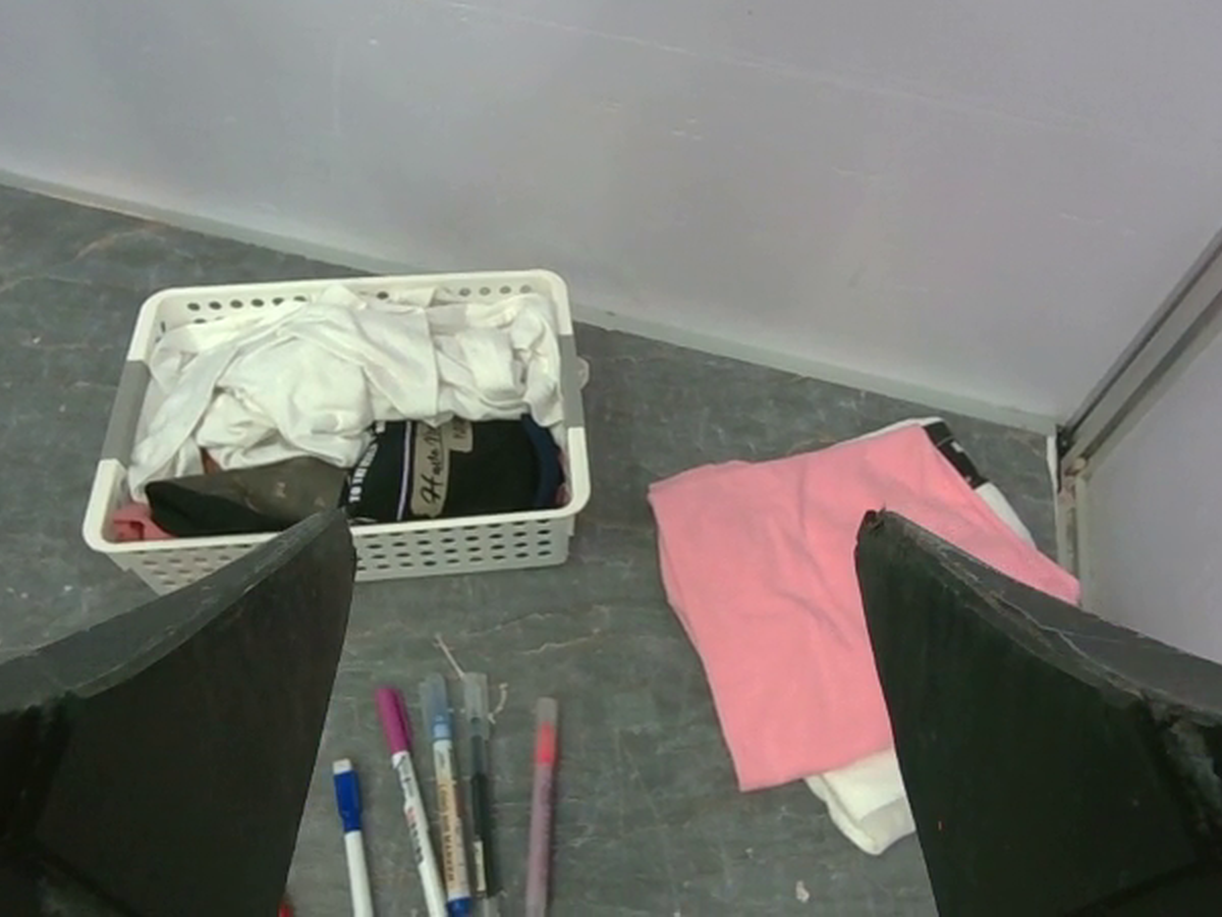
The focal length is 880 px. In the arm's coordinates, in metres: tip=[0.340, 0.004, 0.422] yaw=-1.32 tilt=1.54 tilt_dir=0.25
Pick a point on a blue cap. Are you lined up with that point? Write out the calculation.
Blue cap: pixel (347, 783)
Spot straight below the gripper: below the picture
Offset right in the picture: about -0.127 m
Offset up in the picture: about 0.068 m
Picture right, in the arm's axes = (cos(yaw), sin(yaw)) = (cos(-1.32), sin(-1.32)) = (0.248, -0.969)
Picture up, in the arm's axes = (-sin(yaw), cos(yaw)) = (0.969, 0.248)
Move = offset right * picture right + offset up * picture up = -0.127 * (0.248, -0.969) + 0.068 * (0.969, 0.248) = (0.034, 0.140) m
Goal = tip + move = (0.340, 0.004) + (0.034, 0.140) = (0.374, 0.144) m
Length of the move = sqrt(0.034^2 + 0.140^2) = 0.144 m
Lined up (within 0.02 m)? 0.144 >= 0.02, so no
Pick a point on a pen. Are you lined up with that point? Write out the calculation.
Pen: pixel (387, 697)
Spot straight below the gripper: below the picture
Offset right in the picture: about -0.112 m
Offset up in the picture: about 0.119 m
Picture right, in the arm's axes = (cos(yaw), sin(yaw)) = (cos(-1.32), sin(-1.32)) = (0.248, -0.969)
Picture up, in the arm's axes = (-sin(yaw), cos(yaw)) = (0.969, 0.248)
Move = offset right * picture right + offset up * picture up = -0.112 * (0.248, -0.969) + 0.119 * (0.969, 0.248) = (0.088, 0.138) m
Goal = tip + move = (0.340, 0.004) + (0.088, 0.138) = (0.428, 0.142) m
Length of the move = sqrt(0.088^2 + 0.138^2) = 0.164 m
Lined up (within 0.02 m)? 0.164 >= 0.02, so no
